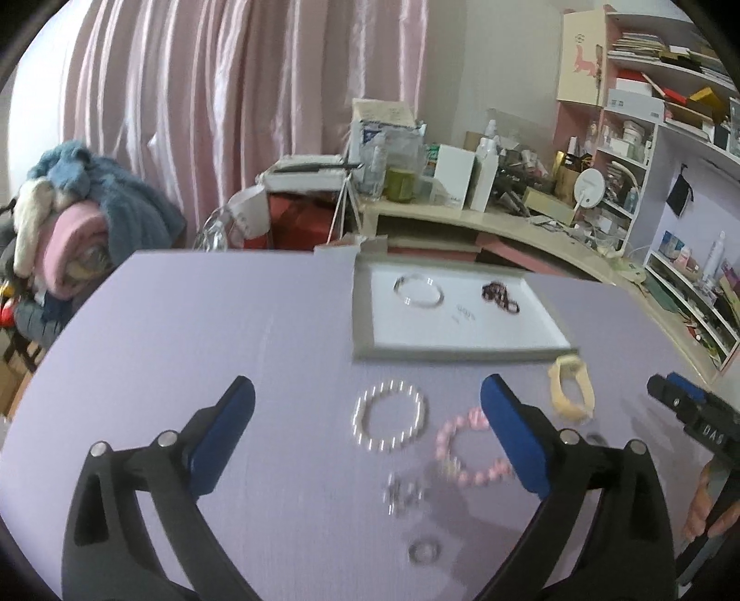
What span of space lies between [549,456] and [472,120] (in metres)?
1.22

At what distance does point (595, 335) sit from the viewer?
0.36 meters

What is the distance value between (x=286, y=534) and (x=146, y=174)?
4.234 feet

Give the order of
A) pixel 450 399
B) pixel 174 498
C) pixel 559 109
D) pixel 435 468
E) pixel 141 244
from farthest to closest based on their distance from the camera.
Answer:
pixel 559 109 > pixel 141 244 > pixel 450 399 > pixel 435 468 > pixel 174 498

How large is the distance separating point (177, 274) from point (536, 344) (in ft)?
1.78

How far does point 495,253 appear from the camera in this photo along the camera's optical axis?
0.82 meters

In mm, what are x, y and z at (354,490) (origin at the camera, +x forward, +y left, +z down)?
(180, 11, 142)

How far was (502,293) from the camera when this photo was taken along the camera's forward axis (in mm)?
410

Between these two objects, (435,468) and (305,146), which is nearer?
(435,468)

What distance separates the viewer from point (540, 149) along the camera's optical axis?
95.5 cm

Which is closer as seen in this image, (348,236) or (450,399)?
(450,399)

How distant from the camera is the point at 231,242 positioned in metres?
0.77

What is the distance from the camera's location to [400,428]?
22.7cm

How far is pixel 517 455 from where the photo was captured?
0.07 meters

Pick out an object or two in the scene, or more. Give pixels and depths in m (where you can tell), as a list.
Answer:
- cream watch (571, 389): 0.270 m
- pearl bracelet (391, 423)
- ring (423, 550)
- lilac table (185, 333): 0.286 m
- grey-rimmed white tray (362, 319): 0.336 m
- silver bangle (419, 291)

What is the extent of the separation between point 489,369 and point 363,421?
153mm

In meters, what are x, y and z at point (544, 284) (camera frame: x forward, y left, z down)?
(0.471, -0.337, -0.035)

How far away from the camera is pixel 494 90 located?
32.99 inches
